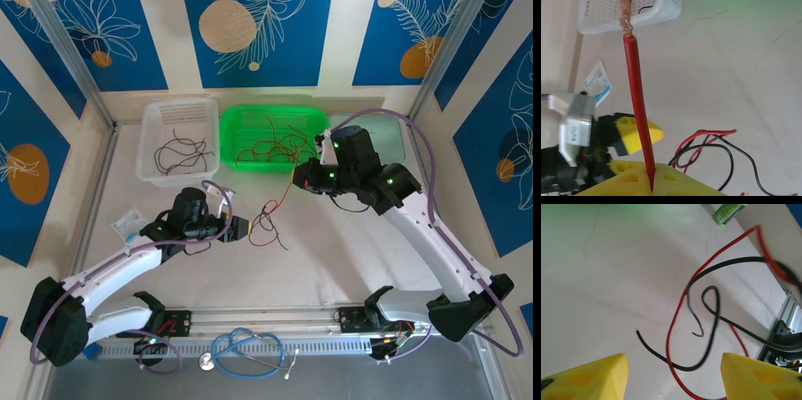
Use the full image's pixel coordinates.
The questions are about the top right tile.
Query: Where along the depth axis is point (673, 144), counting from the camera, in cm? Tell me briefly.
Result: Along the camera's viewing axis, point (673, 144) is 47 centimeters out.
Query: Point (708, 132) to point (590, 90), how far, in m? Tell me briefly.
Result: Measured in 3D, the distance from point (708, 132) to point (590, 90) is 0.38 meters.
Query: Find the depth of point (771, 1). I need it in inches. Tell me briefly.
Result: Point (771, 1) is at a depth of 15 inches.
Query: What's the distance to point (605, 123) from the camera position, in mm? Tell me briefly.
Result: Point (605, 123) appears at a camera distance of 303 millimeters.
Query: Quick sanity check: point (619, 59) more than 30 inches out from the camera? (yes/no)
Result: no
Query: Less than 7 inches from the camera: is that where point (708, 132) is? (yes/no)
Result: no
